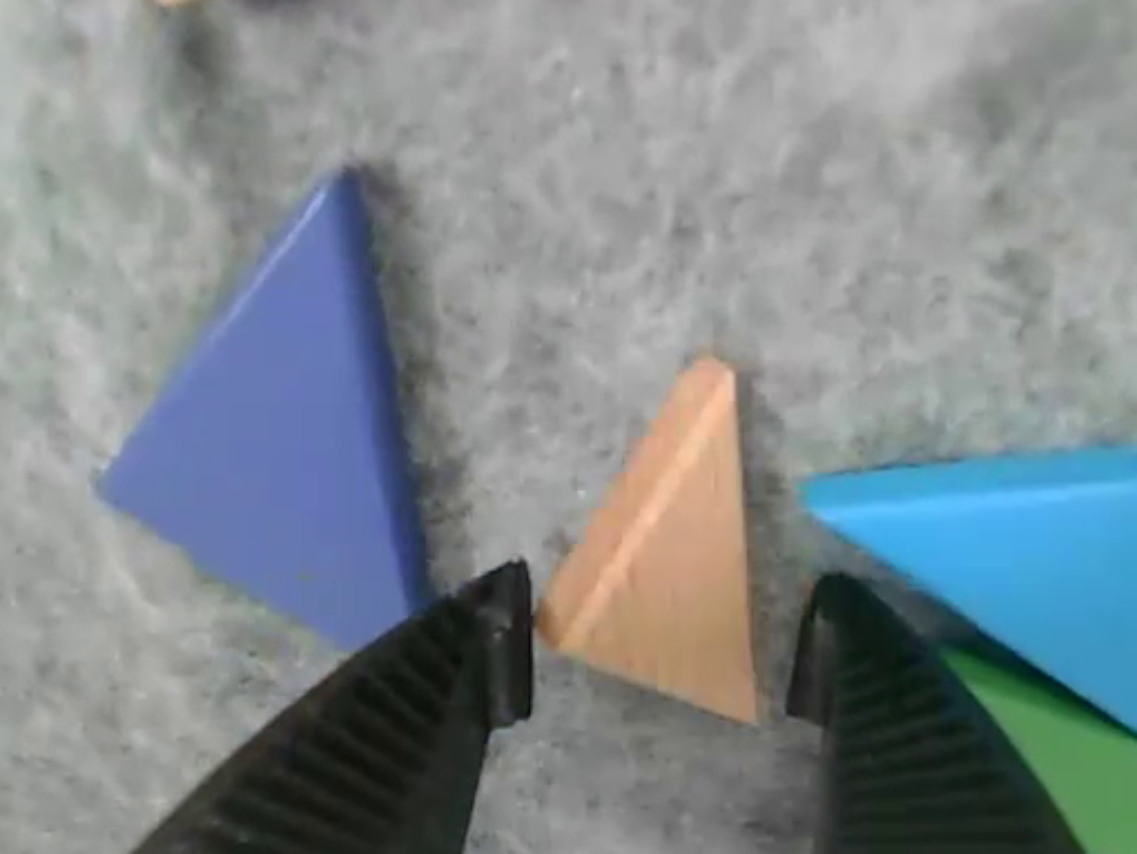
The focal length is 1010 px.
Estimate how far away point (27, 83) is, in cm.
10.0
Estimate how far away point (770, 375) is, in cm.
10.5
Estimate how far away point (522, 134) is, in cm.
9.6
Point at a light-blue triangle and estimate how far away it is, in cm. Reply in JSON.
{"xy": [1015, 554], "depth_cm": 10.2}
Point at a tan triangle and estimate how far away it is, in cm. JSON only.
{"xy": [665, 549], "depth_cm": 10.6}
